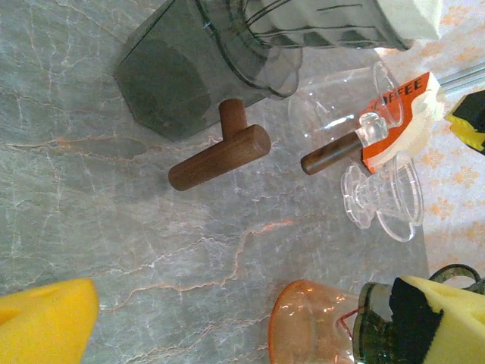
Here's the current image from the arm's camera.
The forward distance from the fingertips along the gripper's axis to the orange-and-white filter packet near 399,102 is 301 mm.
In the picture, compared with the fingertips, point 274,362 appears lower.
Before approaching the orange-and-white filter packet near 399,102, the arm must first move 191 mm to the right and 3 mm up.
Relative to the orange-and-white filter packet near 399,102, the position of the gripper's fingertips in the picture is lower.
